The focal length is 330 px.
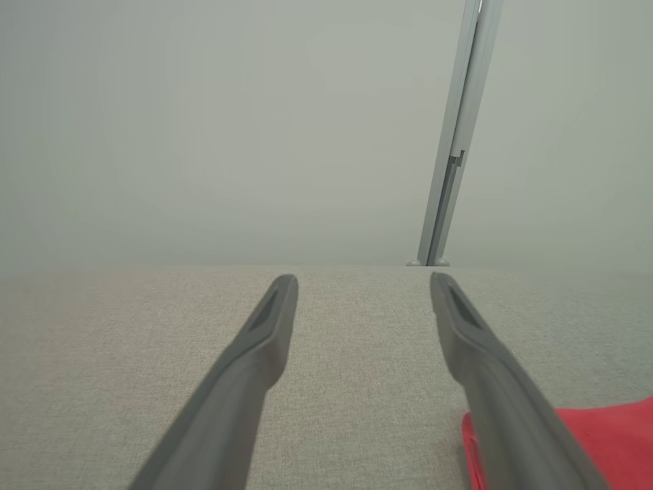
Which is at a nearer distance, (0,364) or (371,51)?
(0,364)

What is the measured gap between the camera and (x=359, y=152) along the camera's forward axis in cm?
65.7

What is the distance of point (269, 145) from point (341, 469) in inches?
21.52

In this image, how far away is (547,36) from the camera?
58.7 cm

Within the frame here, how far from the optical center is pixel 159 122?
59.5cm

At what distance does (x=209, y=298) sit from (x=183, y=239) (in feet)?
1.159

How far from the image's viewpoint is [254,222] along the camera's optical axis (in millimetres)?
698

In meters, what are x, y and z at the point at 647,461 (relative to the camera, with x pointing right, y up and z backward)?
(0.185, -0.126, -0.169)

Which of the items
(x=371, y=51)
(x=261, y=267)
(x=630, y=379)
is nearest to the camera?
(x=630, y=379)

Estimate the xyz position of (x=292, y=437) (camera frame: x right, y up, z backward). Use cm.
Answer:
(-2.2, -12.7, -22.7)

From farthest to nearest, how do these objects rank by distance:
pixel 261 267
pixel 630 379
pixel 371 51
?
pixel 371 51 → pixel 261 267 → pixel 630 379

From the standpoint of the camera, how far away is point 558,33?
584 millimetres

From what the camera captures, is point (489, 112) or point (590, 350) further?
point (489, 112)

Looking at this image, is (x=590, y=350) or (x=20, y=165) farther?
(x=20, y=165)

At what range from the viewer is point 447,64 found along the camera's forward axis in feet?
1.969

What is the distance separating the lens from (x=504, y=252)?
80.0 cm

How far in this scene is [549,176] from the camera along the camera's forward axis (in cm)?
71.1

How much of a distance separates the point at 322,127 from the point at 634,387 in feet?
1.888

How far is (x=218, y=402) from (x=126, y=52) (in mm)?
647

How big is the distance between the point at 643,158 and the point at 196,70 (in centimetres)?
96.1

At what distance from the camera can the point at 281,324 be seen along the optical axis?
88mm

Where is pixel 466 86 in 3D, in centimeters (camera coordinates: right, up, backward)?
(27.5, 31.3, -62.8)

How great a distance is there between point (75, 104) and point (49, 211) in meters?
0.202
